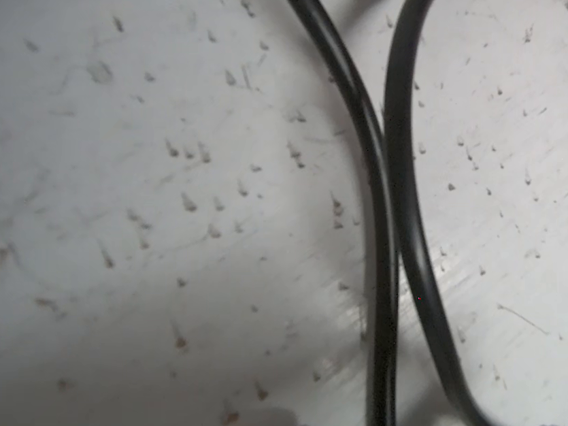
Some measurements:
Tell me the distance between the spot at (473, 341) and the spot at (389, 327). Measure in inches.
It's about 1 in.

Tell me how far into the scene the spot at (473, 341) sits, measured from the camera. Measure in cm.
Depth: 11 cm.

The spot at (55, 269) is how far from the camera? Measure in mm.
Roughly 92 mm.

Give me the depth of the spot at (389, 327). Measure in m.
I'd say 0.10 m.

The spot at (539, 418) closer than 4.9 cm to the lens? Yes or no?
no

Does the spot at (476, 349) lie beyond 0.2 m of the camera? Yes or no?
no

